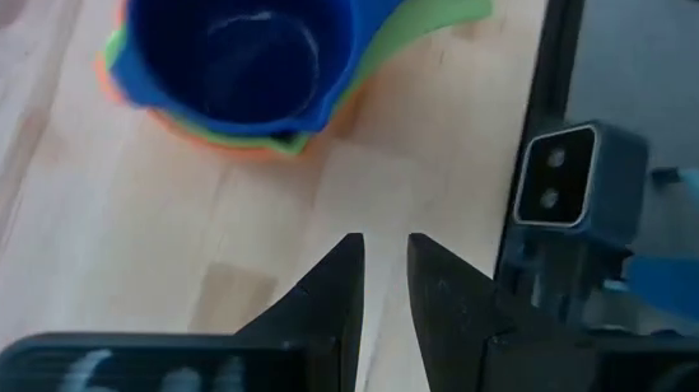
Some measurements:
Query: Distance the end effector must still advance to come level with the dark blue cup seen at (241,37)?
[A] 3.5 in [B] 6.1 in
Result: A
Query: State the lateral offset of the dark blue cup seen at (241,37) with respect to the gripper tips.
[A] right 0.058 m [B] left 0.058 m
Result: B
